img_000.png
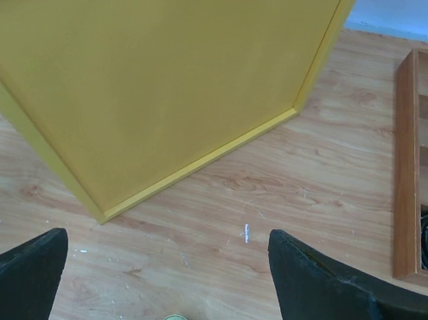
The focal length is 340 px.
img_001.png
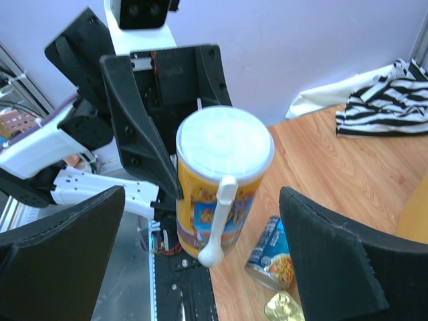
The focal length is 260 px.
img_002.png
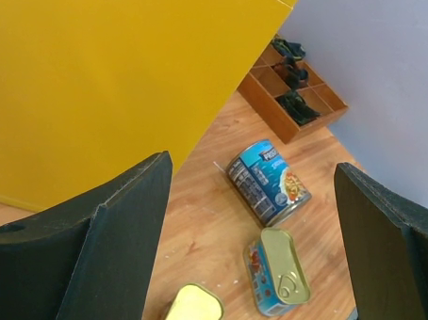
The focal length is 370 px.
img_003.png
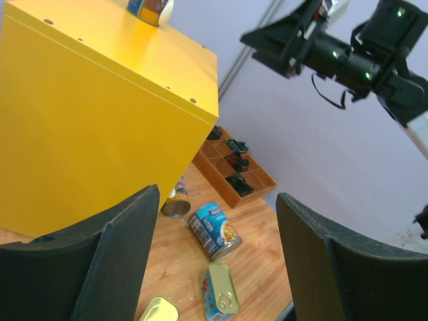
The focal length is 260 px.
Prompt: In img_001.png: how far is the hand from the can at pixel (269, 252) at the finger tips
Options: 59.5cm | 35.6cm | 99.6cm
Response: 35.6cm

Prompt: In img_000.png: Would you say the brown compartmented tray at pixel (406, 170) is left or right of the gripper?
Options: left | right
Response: right

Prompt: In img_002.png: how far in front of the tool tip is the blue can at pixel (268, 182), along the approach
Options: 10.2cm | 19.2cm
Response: 19.2cm

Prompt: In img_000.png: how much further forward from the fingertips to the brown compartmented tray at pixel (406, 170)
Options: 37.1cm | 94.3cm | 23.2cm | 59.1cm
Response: 23.2cm

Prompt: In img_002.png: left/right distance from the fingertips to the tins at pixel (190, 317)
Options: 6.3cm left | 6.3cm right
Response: 6.3cm left

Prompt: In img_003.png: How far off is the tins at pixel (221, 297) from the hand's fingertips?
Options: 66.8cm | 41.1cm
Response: 41.1cm

